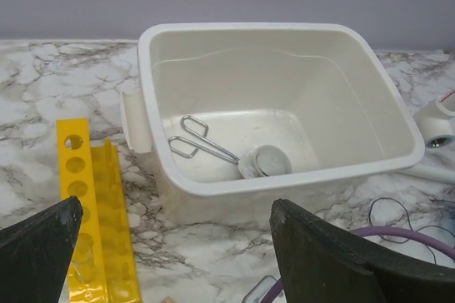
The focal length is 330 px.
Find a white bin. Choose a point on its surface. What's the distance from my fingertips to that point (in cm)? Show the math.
Where the fingertips would meet: pixel (176, 207), depth: about 14.9 cm
White bin: pixel (306, 89), depth: about 55.3 cm
Forward = object depth - fingertip depth = 55.3 - 14.9 = 40.4 cm
Right of the fingertips: about 20.3 cm
Down from the fingertips: about -15.0 cm
Distance = sqrt(forward^2 + right^2 + down^2) = sqrt(40.4^2 + 20.3^2 + (-15.0)^2) = 47.6 cm
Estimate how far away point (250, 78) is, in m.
0.515
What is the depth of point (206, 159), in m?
0.530
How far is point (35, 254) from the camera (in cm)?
10.7
